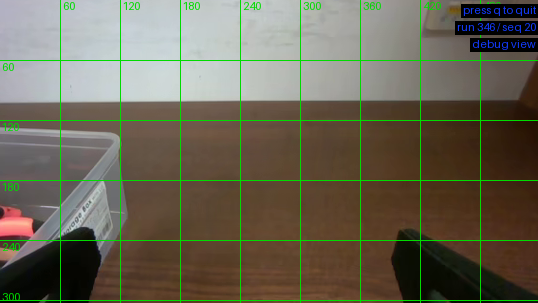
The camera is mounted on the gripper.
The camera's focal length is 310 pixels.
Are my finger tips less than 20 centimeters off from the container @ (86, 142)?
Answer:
no
